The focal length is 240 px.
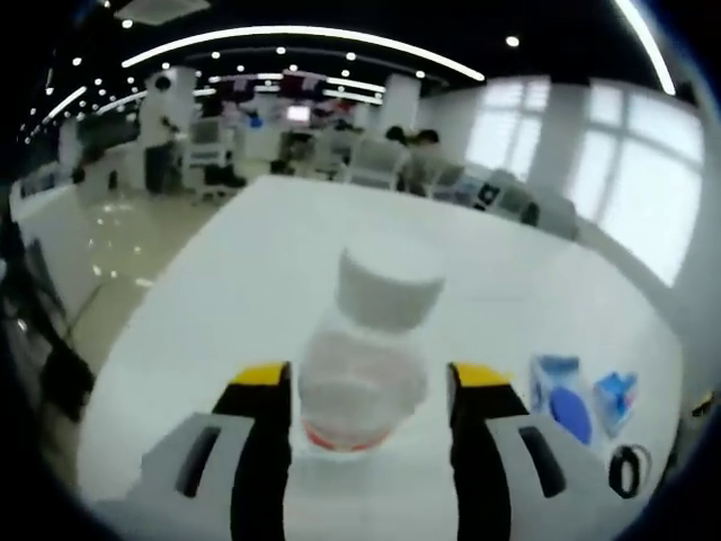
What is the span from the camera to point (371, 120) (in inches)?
190.16

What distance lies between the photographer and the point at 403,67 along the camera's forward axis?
3697 millimetres

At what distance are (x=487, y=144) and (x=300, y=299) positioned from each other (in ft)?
13.808

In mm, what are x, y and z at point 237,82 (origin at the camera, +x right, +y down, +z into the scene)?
(-1700, -2373, 2061)

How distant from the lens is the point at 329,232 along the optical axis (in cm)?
47.0

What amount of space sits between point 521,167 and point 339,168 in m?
2.475

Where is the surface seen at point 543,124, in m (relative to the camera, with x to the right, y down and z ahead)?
(2.311, -1.870, 2.105)

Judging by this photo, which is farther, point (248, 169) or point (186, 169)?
point (248, 169)

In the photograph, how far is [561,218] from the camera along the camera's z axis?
121.2 centimetres

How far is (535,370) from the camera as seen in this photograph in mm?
241

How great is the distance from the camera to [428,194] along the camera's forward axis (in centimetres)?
227.7

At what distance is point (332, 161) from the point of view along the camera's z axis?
100.69 inches

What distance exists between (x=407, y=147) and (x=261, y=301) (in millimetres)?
2254

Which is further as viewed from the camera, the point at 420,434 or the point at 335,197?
the point at 335,197

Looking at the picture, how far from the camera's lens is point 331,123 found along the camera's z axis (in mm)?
4803

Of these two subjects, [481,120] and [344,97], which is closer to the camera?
[481,120]

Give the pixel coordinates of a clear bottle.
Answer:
[366,361]

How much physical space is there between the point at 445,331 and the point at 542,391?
6.30 inches

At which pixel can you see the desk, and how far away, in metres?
(282, 248), 0.384 metres
